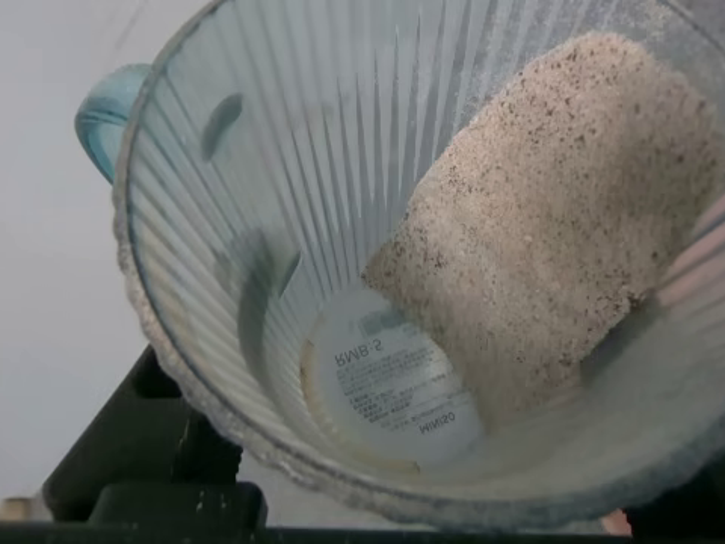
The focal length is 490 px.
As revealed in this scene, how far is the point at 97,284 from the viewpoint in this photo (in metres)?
0.484

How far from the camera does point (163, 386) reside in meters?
0.082

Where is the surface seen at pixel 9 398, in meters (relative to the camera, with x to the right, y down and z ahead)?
(-0.412, 0.147, 0.573)

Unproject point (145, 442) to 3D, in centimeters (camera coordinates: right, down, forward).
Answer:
(-3.2, 2.5, 7.2)

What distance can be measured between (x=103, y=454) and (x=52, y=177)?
410 millimetres

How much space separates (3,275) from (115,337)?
0.119 meters

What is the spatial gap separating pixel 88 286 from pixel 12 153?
0.147 metres

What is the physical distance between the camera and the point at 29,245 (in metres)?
0.444

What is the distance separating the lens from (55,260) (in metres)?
0.462

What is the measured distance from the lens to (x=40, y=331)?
0.513 m

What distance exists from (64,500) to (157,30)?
0.342 m

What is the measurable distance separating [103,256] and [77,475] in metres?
0.446

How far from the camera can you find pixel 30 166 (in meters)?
0.393

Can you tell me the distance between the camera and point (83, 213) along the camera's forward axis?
0.432 m

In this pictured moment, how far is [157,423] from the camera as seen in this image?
2.94 inches

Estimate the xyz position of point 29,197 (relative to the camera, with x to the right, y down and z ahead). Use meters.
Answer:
(-0.280, -0.063, 0.412)

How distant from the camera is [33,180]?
401 millimetres
